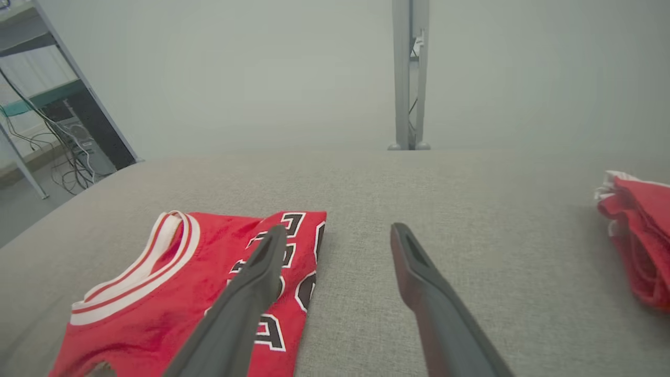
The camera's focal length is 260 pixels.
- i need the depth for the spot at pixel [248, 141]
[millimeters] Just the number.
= 828
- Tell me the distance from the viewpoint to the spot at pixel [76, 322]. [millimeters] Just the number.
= 206
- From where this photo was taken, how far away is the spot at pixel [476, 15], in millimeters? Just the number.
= 509
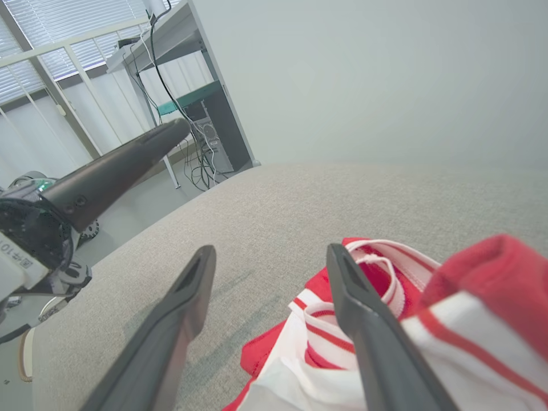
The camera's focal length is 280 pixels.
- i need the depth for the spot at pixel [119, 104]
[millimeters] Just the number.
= 2097
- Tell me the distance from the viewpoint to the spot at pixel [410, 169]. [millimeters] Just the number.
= 364
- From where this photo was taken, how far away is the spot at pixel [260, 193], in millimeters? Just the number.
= 465
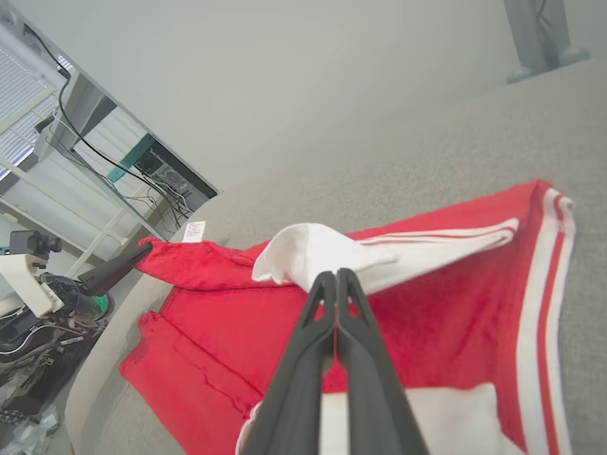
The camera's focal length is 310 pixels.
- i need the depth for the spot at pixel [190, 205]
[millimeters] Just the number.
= 1658
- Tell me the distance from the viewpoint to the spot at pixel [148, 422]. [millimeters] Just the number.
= 299
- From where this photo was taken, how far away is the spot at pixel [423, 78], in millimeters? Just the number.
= 573
